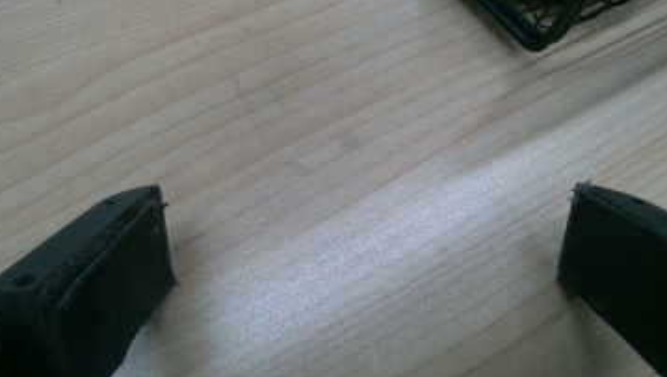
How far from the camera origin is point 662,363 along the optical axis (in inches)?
2.78

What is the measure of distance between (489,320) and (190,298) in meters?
0.07

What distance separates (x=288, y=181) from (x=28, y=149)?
2.83 inches

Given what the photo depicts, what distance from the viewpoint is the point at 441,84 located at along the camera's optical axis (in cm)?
12.1

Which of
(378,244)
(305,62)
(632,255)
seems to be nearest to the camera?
(632,255)

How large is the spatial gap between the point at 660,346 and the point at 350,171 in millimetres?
71

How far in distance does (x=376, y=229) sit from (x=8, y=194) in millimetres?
95

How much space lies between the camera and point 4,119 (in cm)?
11.0

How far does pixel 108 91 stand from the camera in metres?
0.12

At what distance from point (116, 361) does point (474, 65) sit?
0.389 ft

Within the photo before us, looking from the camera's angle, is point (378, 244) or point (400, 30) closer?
point (378, 244)

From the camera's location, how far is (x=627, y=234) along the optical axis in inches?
2.88

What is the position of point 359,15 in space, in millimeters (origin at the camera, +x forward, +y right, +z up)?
(132, 9, 57)

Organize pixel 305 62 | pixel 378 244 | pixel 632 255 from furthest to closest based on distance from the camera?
pixel 305 62 → pixel 378 244 → pixel 632 255

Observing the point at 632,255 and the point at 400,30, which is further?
the point at 400,30

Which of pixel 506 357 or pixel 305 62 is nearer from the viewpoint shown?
pixel 506 357

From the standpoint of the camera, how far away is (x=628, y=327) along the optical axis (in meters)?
0.08

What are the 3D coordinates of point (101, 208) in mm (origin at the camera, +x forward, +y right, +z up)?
(69, -41, -4)

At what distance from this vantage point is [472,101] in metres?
0.12

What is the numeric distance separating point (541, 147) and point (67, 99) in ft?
0.45

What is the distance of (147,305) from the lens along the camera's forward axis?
0.247ft

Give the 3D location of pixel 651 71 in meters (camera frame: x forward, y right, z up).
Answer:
(0.125, 0.097, 0.036)

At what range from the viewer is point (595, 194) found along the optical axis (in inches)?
3.15
